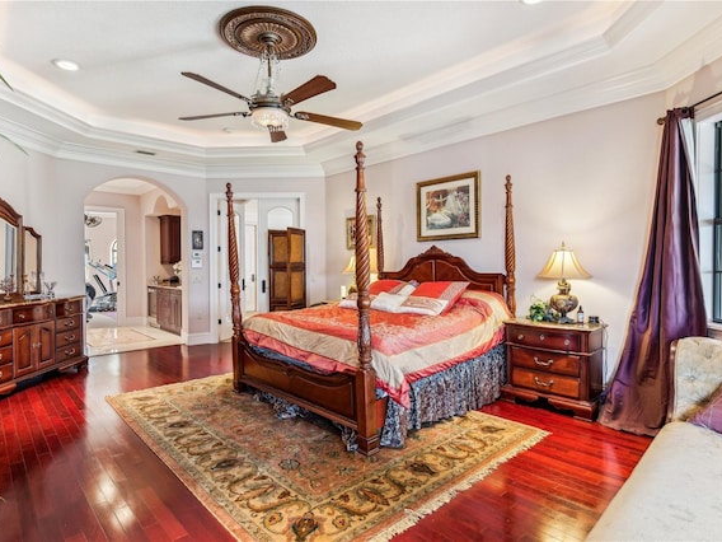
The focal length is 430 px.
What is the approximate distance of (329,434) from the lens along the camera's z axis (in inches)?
127

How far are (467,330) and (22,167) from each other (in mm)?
5168

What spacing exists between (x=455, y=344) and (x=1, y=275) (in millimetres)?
4779

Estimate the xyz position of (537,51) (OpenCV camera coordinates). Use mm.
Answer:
(1436, -1788, 3512)

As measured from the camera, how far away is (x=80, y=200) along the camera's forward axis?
5.63m

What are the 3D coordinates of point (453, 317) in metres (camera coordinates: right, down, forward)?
(0.80, 0.40, 3.75)

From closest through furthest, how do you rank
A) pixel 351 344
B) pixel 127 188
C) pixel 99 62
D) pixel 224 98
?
pixel 351 344 → pixel 99 62 → pixel 224 98 → pixel 127 188

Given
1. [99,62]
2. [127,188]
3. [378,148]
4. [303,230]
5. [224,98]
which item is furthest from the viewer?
[127,188]

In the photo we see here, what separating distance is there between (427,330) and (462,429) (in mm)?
803

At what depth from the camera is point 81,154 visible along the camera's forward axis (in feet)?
18.3

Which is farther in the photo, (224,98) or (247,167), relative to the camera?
(247,167)

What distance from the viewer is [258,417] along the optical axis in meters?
3.58

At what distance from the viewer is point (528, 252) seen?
4.33 metres

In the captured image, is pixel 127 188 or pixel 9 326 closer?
pixel 9 326

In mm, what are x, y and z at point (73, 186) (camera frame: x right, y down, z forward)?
(-3718, -1092, 5544)

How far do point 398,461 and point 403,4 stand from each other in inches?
122

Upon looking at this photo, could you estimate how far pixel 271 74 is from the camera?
359cm

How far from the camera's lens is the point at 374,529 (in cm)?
214

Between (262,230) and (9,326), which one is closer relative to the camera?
(9,326)

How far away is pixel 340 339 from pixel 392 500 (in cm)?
114

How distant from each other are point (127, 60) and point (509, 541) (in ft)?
14.6

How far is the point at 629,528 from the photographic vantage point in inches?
55.2

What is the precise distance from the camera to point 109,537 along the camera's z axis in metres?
2.10
